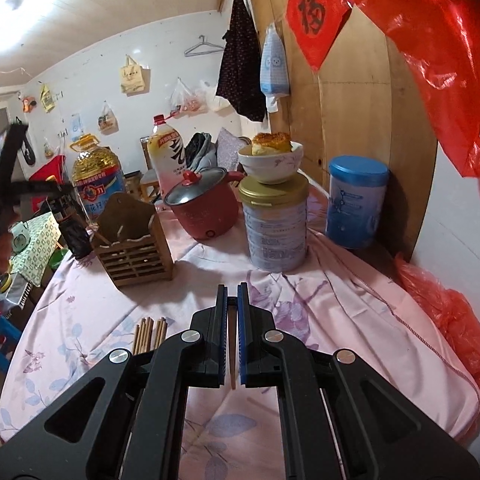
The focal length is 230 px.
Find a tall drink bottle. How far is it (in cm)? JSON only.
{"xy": [165, 150], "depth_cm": 58.8}
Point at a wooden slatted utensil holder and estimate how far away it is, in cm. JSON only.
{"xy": [133, 240], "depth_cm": 42.3}
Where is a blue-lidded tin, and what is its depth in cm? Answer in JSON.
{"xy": [356, 202], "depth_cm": 40.1}
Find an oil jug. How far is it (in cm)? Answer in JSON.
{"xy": [97, 176], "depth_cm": 57.8}
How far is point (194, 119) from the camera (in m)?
2.33
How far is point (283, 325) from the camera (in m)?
0.35
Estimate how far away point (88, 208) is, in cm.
62.5
